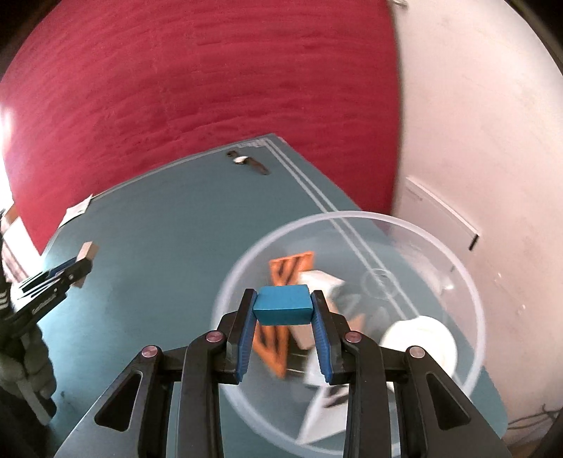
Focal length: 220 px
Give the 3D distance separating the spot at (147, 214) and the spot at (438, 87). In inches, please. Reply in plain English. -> That's roughly 34.5 inches.
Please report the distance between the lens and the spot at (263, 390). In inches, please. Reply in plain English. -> It's roughly 5.1 inches from the lens.
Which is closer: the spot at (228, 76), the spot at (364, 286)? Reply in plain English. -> The spot at (364, 286).
